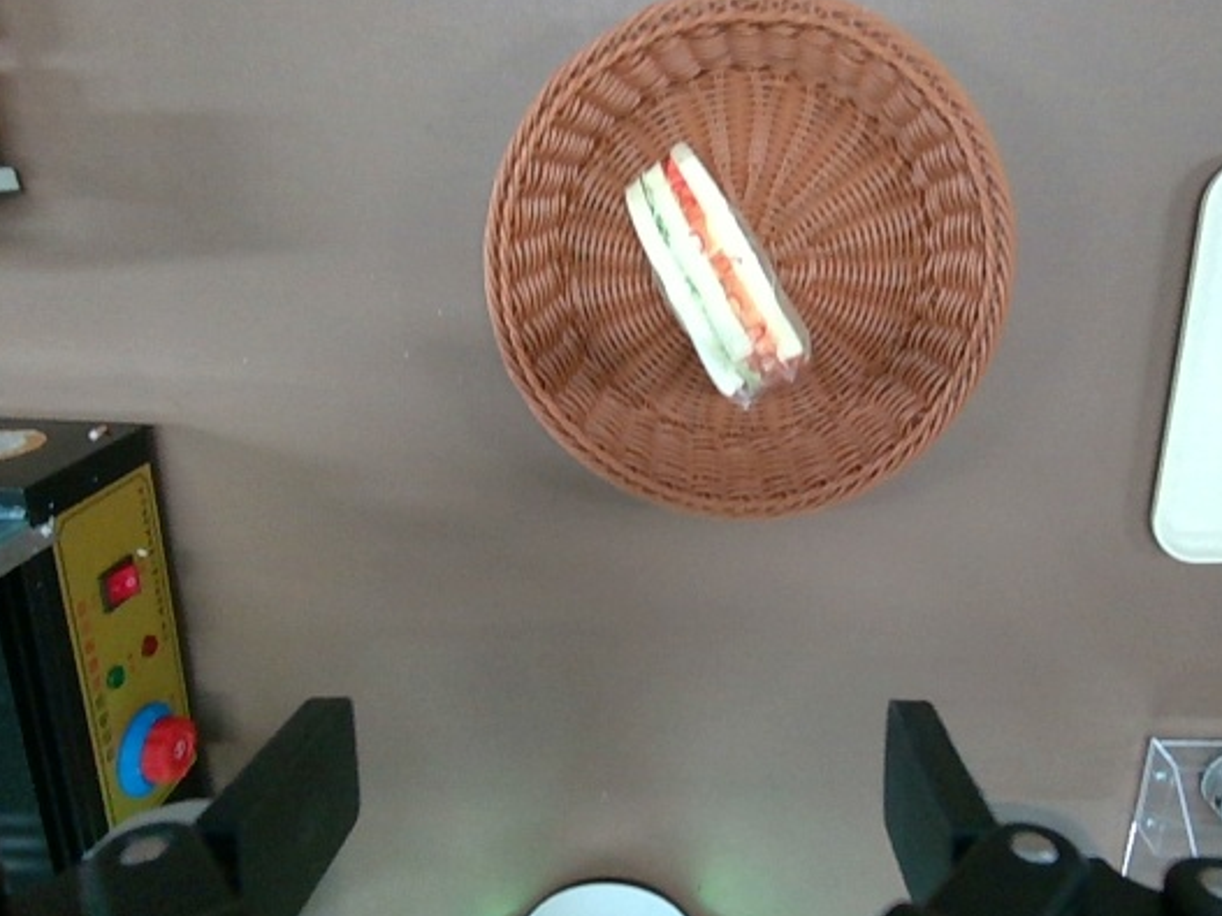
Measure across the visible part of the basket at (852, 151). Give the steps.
Actual span ≈ 28.8 cm
Edges: (488, 252), (1012, 252)
Span in pixels = 1012 − 488 = 524 px
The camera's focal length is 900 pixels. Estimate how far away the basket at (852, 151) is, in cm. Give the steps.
Distance from the camera = focal length × actual span ÷ span in pixels = 900 × 28.8 ÷ 524 = 49.5 cm
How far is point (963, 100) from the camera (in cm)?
46.7
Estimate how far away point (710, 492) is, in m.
0.546
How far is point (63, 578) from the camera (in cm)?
49.7
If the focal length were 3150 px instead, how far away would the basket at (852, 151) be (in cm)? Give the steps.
Distance from the camera = focal length × actual span ÷ span in pixels = 3150 × 28.8 ÷ 524 = 173.1 cm
